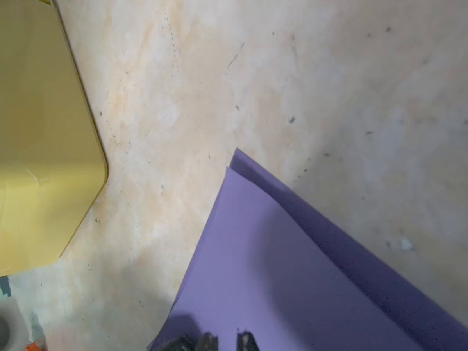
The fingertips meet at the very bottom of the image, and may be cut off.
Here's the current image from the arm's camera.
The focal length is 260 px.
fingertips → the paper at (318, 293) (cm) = 4.2
